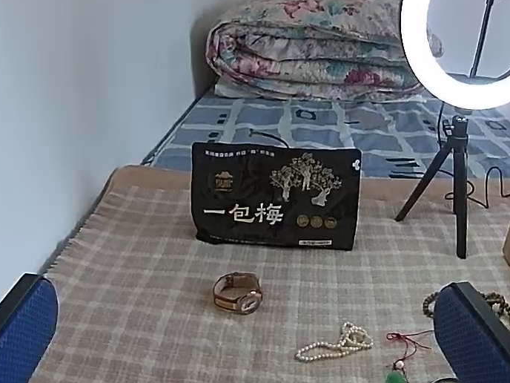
Which way, left or right, should the view swing so the shot moves off the watch @ (x=237, y=292) and onto the tripod @ (x=460, y=169)?
a. right
b. left
a.

Cutting the photo along a vertical line between the tripod @ (x=460, y=169) and the watch @ (x=237, y=292), which half, left or right, would the tripod @ (x=460, y=169) end up in?
a. right
b. left
a.

